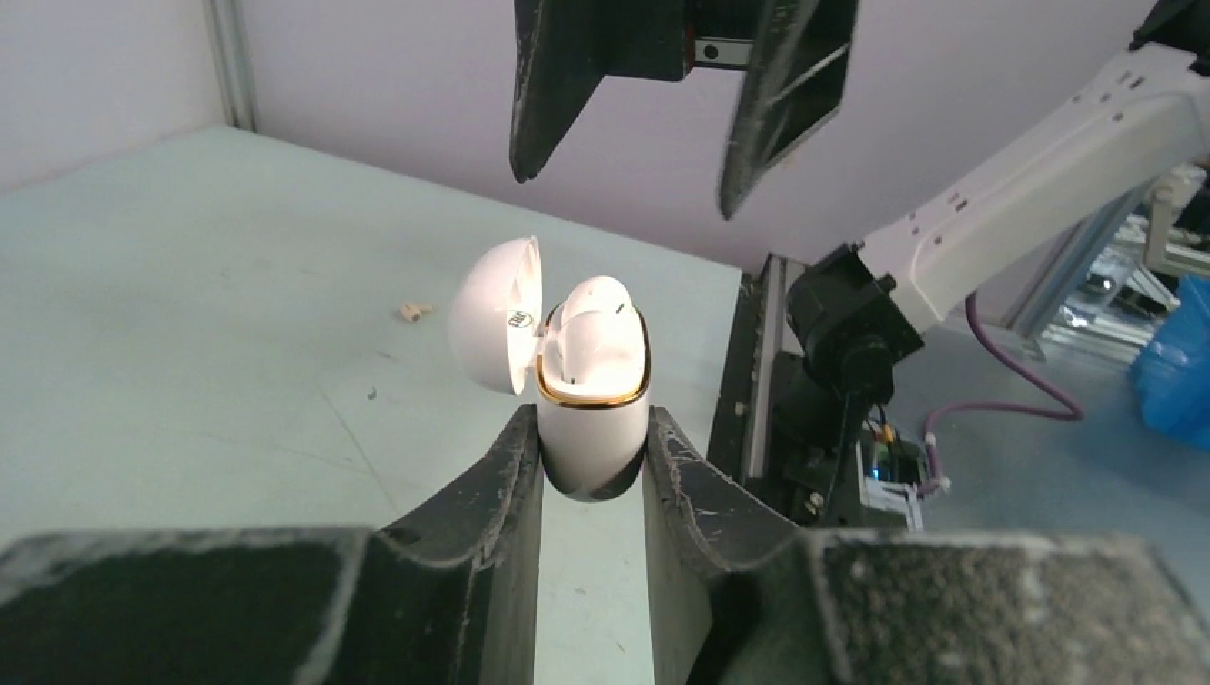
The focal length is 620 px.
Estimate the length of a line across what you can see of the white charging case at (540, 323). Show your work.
Real size ~ 5.0 cm
Endpoints: (485, 253), (639, 451)
Apparent size = sqrt((639 - 485)**2 + (451 - 253)**2) = 251 px
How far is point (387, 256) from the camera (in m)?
0.610
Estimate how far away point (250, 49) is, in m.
0.767
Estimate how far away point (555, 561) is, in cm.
37.2
